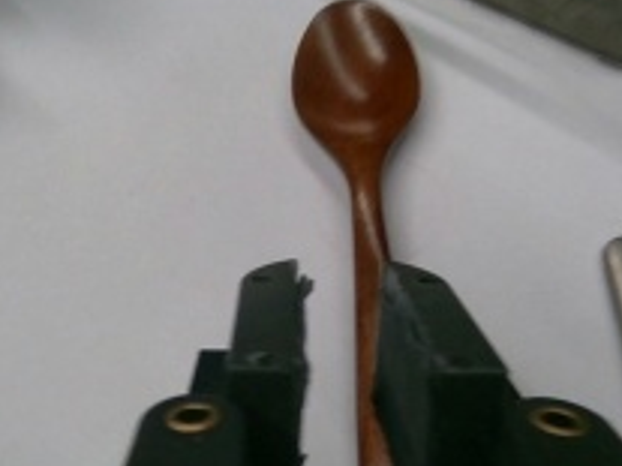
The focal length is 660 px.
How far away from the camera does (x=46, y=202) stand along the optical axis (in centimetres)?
21.8

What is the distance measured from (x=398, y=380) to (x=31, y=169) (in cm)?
18.5

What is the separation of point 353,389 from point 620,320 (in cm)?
6.7

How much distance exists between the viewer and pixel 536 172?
195 mm

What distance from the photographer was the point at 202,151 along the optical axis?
0.222m

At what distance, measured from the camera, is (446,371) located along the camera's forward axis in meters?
0.073

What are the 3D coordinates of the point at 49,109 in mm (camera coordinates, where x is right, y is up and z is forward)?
(-102, 48, 250)

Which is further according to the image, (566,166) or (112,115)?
(112,115)

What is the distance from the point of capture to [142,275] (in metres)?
0.192

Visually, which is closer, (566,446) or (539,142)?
(566,446)

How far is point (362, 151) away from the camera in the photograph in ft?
0.636

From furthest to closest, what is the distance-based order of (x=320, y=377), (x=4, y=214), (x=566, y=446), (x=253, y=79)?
1. (x=253, y=79)
2. (x=4, y=214)
3. (x=320, y=377)
4. (x=566, y=446)

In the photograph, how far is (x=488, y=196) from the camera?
0.192m

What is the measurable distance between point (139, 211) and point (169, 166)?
21mm

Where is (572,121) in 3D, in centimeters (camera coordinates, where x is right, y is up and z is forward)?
(7.9, 3.4, 20.6)

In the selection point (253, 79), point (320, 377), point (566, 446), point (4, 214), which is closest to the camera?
point (566, 446)

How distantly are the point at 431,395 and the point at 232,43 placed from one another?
211 millimetres

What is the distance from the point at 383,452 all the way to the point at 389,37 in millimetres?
132

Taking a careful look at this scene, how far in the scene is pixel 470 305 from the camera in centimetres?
17.1

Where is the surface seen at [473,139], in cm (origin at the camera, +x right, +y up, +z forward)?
(5.0, 2.9, 20.7)

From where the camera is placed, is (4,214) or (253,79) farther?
(253,79)

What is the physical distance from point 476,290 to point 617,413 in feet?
0.144

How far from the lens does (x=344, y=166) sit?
193 millimetres
